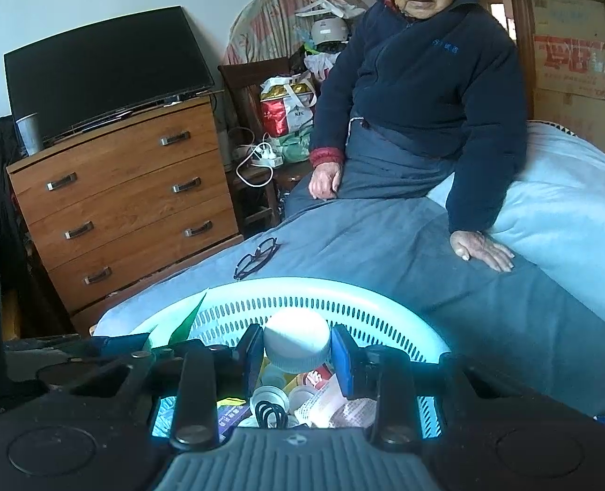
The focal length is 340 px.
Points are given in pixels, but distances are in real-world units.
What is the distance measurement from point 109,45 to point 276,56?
2.980 ft

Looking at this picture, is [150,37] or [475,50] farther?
[150,37]

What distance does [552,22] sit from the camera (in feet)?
3.468

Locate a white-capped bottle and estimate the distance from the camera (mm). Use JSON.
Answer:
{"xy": [296, 339], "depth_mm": 134}

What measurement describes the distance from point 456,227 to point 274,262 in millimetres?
396

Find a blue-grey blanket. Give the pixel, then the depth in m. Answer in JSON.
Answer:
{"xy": [387, 245], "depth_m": 0.711}

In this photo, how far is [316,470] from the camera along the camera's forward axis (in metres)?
0.047

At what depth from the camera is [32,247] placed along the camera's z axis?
101.0cm

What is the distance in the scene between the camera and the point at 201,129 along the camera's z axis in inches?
49.16

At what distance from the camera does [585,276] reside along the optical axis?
447mm

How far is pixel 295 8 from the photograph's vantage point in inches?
66.14

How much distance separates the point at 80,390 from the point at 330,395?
275mm

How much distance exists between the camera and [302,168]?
5.109 feet

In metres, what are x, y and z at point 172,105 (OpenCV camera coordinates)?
(-0.479, -0.517, 1.149)

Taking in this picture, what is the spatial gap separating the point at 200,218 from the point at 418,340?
1160 millimetres

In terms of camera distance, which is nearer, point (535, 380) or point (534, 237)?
point (535, 380)

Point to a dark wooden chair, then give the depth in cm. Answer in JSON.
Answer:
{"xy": [257, 78], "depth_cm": 165.0}

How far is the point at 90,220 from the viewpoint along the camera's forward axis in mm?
1074

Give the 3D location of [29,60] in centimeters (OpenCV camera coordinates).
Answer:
(-115.0, -78.9, 97.1)

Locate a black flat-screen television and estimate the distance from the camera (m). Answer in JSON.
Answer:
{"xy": [106, 68], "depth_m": 1.149}

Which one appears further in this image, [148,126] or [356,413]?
[148,126]
